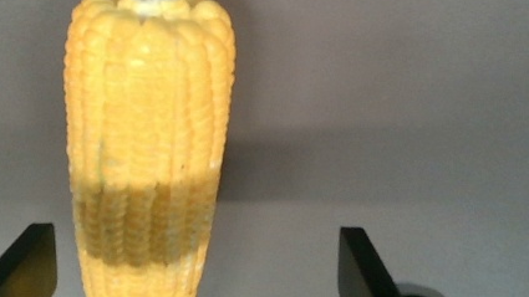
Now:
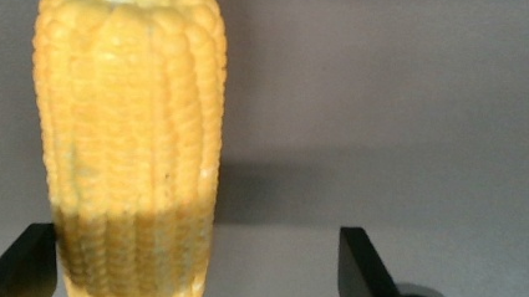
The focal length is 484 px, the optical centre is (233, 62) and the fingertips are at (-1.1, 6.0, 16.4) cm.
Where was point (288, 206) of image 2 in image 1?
[286, 185]
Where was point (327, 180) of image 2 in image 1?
[323, 161]
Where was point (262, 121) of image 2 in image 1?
[263, 104]
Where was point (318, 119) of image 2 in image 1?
[315, 104]
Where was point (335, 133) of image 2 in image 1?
[331, 117]
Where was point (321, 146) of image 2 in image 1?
[318, 128]
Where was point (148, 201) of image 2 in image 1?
[165, 188]
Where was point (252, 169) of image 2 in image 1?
[252, 150]
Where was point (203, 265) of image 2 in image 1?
[205, 246]
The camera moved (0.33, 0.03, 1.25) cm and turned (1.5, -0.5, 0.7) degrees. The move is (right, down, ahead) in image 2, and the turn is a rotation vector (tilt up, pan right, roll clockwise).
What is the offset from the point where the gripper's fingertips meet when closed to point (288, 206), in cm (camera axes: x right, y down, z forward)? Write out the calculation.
Same point in image 1: (286, 185)
Lens distortion: small
Without the rotation = (286, 185) rotated by (-1.5, 0.5, -0.7) degrees = (292, 198)
Disparity in y = 198 − 206 = -8 px, too small to triangulate
Depth by eye ≈ 17.9 cm
Right of the camera = (x − centre x) × depth / focal length = (288 − 233) × 17.9 / 484 = 2.0 cm
Down from the camera = (y − centre y) × depth / focal length = (206 − 62) × 17.9 / 484 = 5.3 cm
From the fingertips = (right, down, depth) − fingertips = (2.0, 5.3, 17.9) − (-1.1, 6.0, 16.4) = (3.1, -0.7, 1.5) cm
If I closed now, would that point be between the fingertips? no
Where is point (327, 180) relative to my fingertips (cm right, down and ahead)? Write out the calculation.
Same point in image 1: (323, 161)
Lens distortion: small
Without the rotation = (323, 161) rotated by (-1.5, 0.5, -0.7) degrees = (329, 173)
Disparity in y = 173 − 180 = -7 px, too small to triangulate
Depth by eye ≈ 17.3 cm
Right of the camera = (x − centre x) × depth / focal length = (327 − 233) × 17.3 / 484 = 3.4 cm
Down from the camera = (y − centre y) × depth / focal length = (180 − 62) × 17.3 / 484 = 4.2 cm
From the fingertips = (right, down, depth) − fingertips = (3.4, 4.2, 17.3) − (-1.1, 6.0, 16.4) = (4.5, -1.8, 0.9) cm
If I closed now, would that point be between the fingertips? maybe
